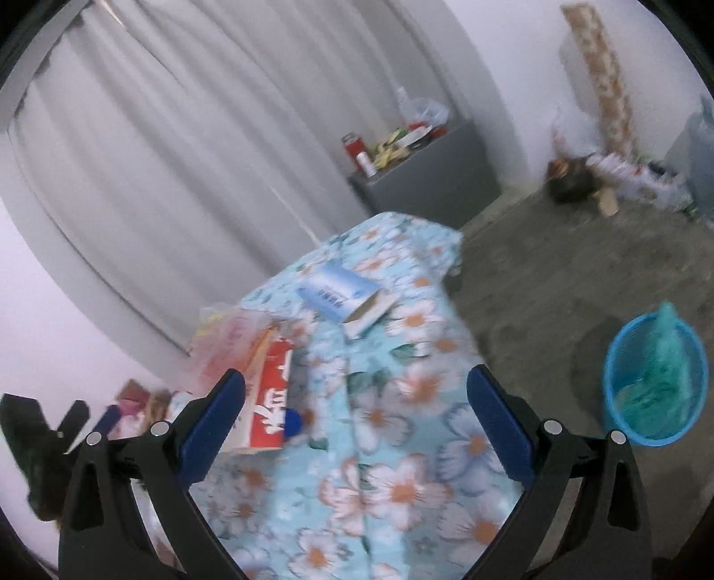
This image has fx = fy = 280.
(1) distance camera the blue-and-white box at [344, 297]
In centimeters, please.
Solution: 34.0
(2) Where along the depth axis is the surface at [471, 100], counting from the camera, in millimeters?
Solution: 937
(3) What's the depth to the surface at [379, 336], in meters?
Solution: 0.309
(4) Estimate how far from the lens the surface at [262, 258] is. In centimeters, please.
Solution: 127.8
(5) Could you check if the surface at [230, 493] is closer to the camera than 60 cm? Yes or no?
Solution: yes
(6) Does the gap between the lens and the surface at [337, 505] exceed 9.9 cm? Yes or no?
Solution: yes
